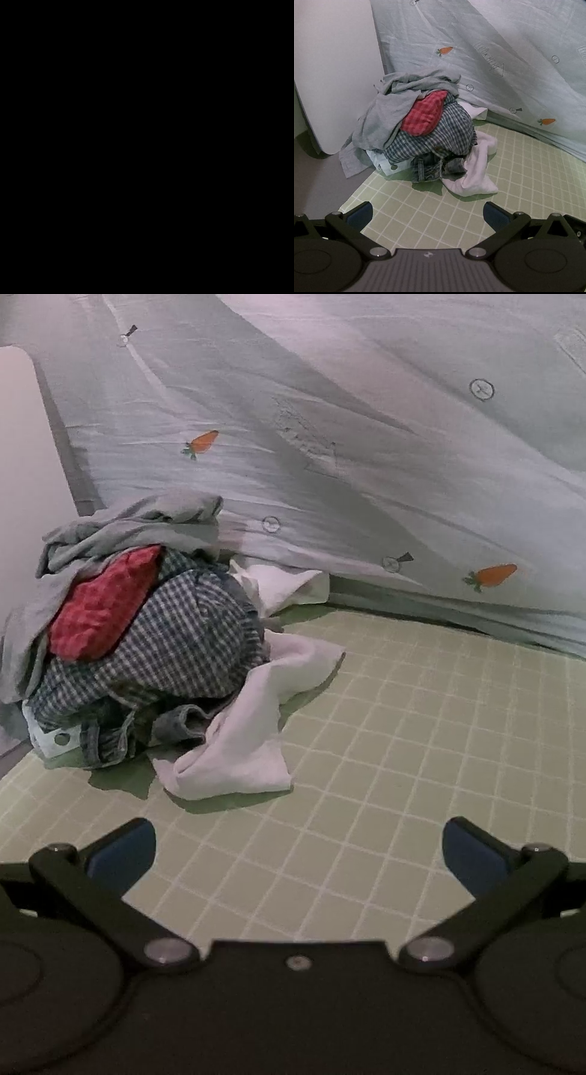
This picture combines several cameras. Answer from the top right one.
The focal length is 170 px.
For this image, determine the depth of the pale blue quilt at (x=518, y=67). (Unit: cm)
47.1 cm

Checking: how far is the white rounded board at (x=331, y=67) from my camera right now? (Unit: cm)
46.4 cm

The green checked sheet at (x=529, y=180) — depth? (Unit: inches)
17.0 in

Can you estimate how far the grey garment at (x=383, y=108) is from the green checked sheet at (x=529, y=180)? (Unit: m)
0.474 m

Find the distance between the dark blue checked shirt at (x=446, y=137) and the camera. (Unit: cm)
41.5 cm

